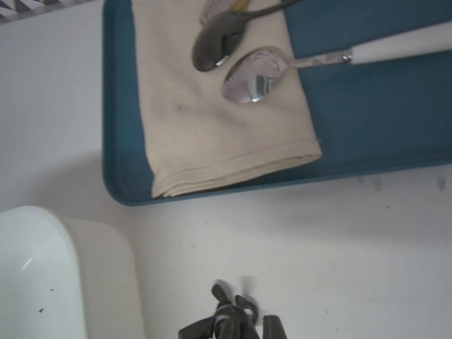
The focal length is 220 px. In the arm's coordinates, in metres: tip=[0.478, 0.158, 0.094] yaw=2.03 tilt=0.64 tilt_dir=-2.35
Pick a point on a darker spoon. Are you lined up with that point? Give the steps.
Darker spoon: pixel (214, 42)
Going straight down, the gripper lands at: (257, 282)
Gap right in the picture ≈ -0.029 m
Gap up in the picture ≈ 0.176 m
Picture right, in the arm's axes = (cos(yaw), sin(yaw)) = (cos(2.03), sin(2.03)) = (-0.443, 0.896)
Picture up, in the arm's axes = (-sin(yaw), cos(yaw)) = (-0.896, -0.443)
Move = gap right · picture right + gap up · picture up = -0.029 · (-0.443, 0.896) + 0.176 · (-0.896, -0.443) = (-0.145, -0.104) m
Target = tip + move = (0.478, 0.158) + (-0.145, -0.104) = (0.333, 0.054) m
Length of the move = √((-0.145)² + (-0.104)²) = 0.178 m
Lined up (within 0.02 m)? 0.178 ≥ 0.02, so no
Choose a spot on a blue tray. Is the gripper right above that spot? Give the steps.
Blue tray: pixel (415, 116)
Going straight down, the gripper lands at: (257, 282)
Gap right in the picture ≈ 0.111 m
Gap up in the picture ≈ 0.111 m
Picture right, in the arm's axes = (cos(yaw), sin(yaw)) = (cos(2.03), sin(2.03)) = (-0.443, 0.896)
Picture up, in the arm's axes = (-sin(yaw), cos(yaw)) = (-0.896, -0.443)
Move = gap right · picture right + gap up · picture up = 0.111 · (-0.443, 0.896) + 0.111 · (-0.896, -0.443) = (-0.149, 0.050) m
Target = tip + move = (0.478, 0.158) + (-0.149, 0.050) = (0.329, 0.208) m
Length of the move = √((-0.149)² + 0.050²) = 0.157 m
Lined up (within 0.02 m)? 0.157 ≥ 0.02, so no
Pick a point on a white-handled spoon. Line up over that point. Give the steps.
White-handled spoon: pixel (251, 79)
Going straight down, the gripper lands at: (257, 282)
Gap right in the picture ≈ 0.000 m
Gap up in the picture ≈ 0.142 m
Picture right, in the arm's axes = (cos(yaw), sin(yaw)) = (cos(2.03), sin(2.03)) = (-0.443, 0.896)
Picture up, in the arm's axes = (-sin(yaw), cos(yaw)) = (-0.896, -0.443)
Move = gap right · picture right + gap up · picture up = 0.000 · (-0.443, 0.896) + 0.142 · (-0.896, -0.443) = (-0.127, -0.063) m
Target = tip + move = (0.478, 0.158) + (-0.127, -0.063) = (0.351, 0.095) m
Length of the move = √((-0.127)² + (-0.063)²) = 0.142 m
Lined up already (within 0.02 m)? 0.142 ≥ 0.02, so no
